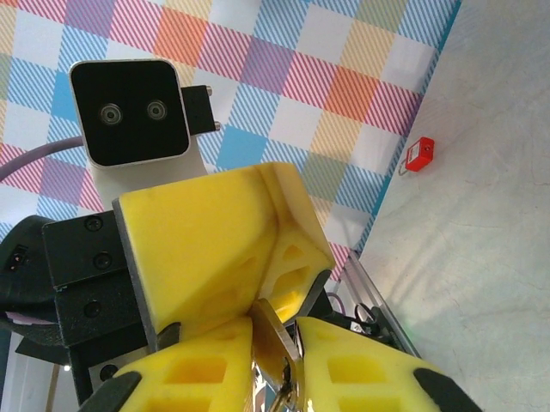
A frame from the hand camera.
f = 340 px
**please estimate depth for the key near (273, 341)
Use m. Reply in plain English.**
In this image, the depth of the key near (273, 341) is roughly 0.083 m.

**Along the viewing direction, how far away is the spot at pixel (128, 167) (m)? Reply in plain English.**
The distance from the camera to the spot at pixel (128, 167) comes out to 0.142 m.

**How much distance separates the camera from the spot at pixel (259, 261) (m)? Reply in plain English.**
The spot at pixel (259, 261) lies at roughly 0.071 m from the camera.

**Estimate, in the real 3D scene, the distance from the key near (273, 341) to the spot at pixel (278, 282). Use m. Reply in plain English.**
The actual distance between the key near (273, 341) and the spot at pixel (278, 282) is close to 0.014 m.

